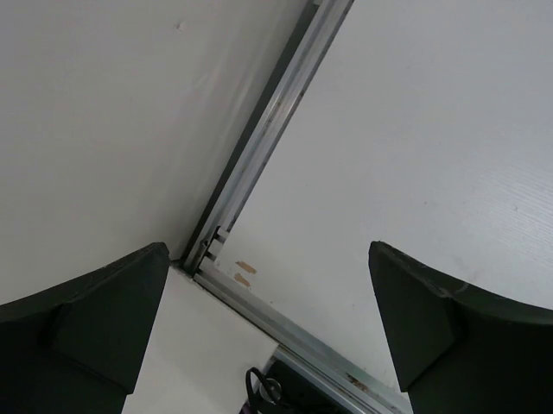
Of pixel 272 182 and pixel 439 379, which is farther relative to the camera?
pixel 272 182

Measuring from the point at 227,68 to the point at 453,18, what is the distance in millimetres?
273

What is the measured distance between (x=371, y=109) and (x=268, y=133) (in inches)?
5.55

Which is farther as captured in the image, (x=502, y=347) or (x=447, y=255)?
(x=447, y=255)

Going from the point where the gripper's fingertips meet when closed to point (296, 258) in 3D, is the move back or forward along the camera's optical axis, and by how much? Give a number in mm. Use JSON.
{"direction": "forward", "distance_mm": 285}

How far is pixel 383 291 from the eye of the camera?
130 mm

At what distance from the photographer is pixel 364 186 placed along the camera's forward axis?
0.412m

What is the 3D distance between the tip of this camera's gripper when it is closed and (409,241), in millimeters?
290

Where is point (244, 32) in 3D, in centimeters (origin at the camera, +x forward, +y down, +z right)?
(41.2, -22.1, -4.2)

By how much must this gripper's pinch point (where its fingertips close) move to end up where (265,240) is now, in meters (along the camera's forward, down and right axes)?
(0.299, 0.021, -0.012)

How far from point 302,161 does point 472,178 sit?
19.8cm

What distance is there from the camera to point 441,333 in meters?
0.084

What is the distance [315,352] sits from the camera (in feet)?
1.382

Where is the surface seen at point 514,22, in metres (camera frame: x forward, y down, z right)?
(0.370, -0.209, 0.260)

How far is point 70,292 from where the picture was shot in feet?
0.290

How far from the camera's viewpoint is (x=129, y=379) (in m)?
0.113

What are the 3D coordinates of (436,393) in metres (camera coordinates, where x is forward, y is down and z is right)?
(0.087, 0.047, 0.041)

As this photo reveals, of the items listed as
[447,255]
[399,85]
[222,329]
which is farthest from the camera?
[222,329]

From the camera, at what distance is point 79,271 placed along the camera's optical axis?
0.366 m

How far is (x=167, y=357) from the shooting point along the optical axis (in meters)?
0.479

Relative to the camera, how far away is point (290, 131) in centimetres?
44.7

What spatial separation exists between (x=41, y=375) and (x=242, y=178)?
1.370ft

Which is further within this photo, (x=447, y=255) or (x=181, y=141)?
(x=181, y=141)

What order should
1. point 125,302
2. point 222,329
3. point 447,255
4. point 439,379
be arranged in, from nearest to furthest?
point 439,379
point 125,302
point 447,255
point 222,329

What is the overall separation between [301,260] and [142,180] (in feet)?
0.704

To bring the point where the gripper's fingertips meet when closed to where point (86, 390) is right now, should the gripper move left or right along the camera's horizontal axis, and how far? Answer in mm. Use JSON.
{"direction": "left", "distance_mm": 45}

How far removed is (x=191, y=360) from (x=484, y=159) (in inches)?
17.65
